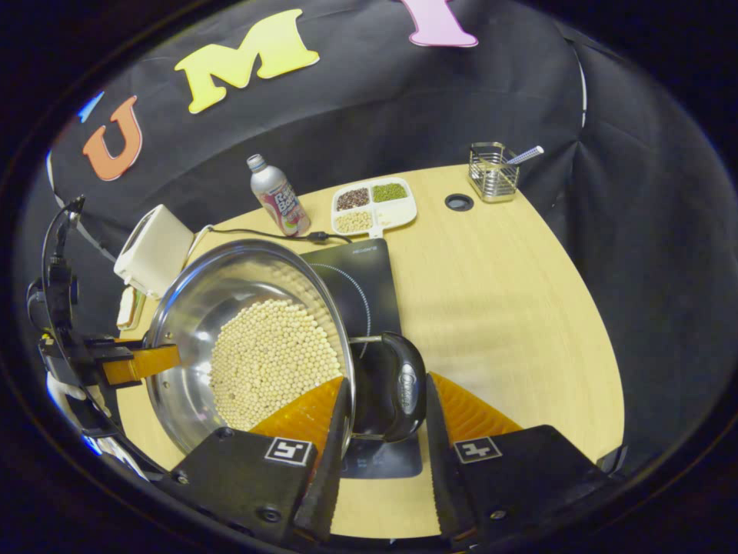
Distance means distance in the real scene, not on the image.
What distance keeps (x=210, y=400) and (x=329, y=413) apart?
21.6cm

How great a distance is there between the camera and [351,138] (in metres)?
0.493

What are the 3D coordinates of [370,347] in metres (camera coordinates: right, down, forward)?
(0.001, 0.072, 0.214)

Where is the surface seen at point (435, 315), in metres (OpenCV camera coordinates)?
(0.083, 0.055, 0.296)

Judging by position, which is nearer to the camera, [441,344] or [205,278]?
[205,278]

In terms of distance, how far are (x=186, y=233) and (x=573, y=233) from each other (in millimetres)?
1229

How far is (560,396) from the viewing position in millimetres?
188

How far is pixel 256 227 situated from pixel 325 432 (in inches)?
21.83

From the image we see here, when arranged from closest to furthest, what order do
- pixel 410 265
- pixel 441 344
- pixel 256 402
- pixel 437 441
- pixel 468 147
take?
pixel 437 441 < pixel 256 402 < pixel 441 344 < pixel 410 265 < pixel 468 147

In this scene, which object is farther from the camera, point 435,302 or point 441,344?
point 435,302

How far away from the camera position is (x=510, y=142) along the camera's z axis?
48.1 cm

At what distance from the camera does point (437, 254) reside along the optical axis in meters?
0.350

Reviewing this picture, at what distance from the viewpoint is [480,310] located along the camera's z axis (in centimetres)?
28.5

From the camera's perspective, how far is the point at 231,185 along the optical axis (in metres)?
0.547

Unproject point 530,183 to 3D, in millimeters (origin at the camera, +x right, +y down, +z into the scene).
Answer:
(499, -339, 598)

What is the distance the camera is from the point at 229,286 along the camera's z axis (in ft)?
0.780

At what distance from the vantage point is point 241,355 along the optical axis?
0.222m

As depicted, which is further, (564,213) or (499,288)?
(564,213)

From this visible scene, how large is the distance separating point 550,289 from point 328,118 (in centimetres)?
57.1

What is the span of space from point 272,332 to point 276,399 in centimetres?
7.5

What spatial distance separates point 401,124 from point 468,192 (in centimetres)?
25.5

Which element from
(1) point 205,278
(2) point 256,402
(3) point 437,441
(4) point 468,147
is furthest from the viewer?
(4) point 468,147

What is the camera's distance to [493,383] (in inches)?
8.93
